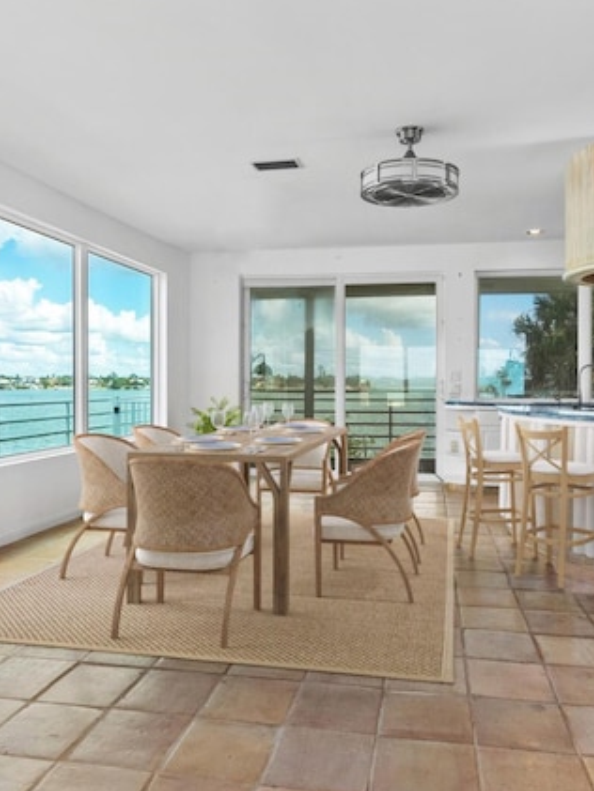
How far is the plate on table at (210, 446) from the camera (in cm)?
321.3
